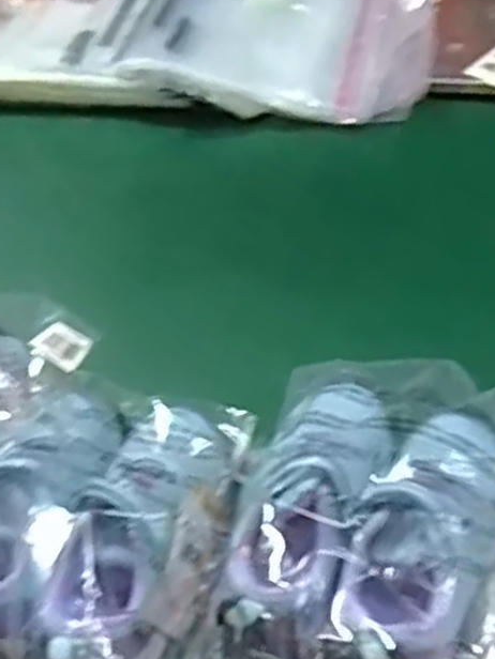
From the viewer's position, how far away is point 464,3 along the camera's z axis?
0.936 meters

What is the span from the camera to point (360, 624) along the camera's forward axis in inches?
17.12

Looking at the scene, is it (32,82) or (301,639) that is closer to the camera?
(301,639)

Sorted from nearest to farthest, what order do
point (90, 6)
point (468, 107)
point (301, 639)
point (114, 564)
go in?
point (301, 639) → point (114, 564) → point (468, 107) → point (90, 6)

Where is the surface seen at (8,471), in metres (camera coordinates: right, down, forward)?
(-0.142, 0.085, 0.510)

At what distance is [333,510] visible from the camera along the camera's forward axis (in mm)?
486

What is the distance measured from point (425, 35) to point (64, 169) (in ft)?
1.280

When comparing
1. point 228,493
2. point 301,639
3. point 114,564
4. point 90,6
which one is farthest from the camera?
point 90,6

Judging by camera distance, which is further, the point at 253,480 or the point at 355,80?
the point at 355,80

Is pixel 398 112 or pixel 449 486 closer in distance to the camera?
pixel 449 486

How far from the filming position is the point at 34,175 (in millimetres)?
886

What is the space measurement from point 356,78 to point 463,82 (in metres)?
0.105

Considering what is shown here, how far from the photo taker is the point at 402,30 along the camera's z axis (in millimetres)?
885

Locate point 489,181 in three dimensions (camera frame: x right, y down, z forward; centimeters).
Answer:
(22.3, -13.6, 79.3)

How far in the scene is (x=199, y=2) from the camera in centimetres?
91.4

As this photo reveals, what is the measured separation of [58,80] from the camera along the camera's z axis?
2.949 ft

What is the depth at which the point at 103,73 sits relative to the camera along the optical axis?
0.893 m

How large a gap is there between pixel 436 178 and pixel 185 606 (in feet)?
1.575

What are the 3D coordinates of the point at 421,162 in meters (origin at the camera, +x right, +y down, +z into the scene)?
(0.165, -0.158, 0.816)

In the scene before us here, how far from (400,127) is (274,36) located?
0.163 m

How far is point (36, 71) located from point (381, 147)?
0.371m

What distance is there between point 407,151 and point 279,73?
5.92 inches

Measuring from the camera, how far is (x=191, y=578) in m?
0.508
